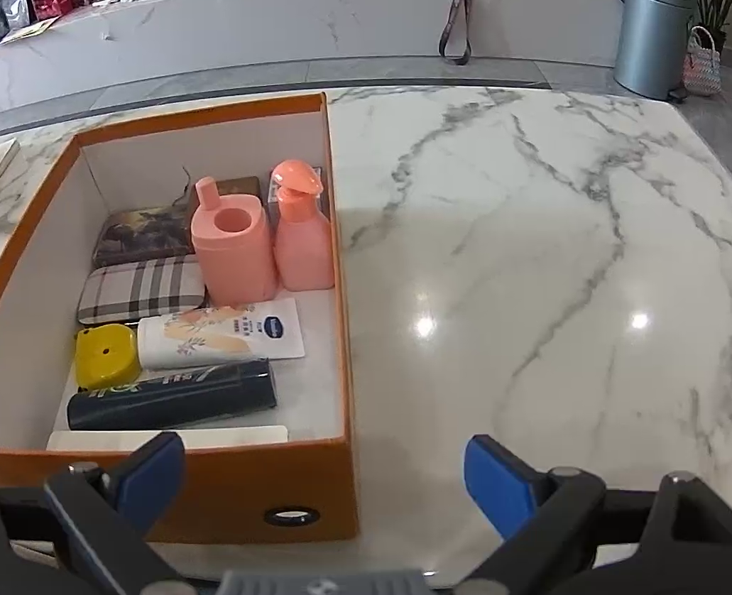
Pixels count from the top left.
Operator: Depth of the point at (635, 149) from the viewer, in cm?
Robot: approximately 52.5 cm
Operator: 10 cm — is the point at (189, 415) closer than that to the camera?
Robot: no
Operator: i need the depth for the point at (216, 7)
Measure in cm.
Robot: approximately 153.5 cm
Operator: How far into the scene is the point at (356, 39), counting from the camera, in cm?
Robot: approximately 162.4 cm
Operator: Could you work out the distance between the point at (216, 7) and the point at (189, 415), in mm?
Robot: approximately 1659 mm
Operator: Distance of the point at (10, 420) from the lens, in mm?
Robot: approximately 259 mm
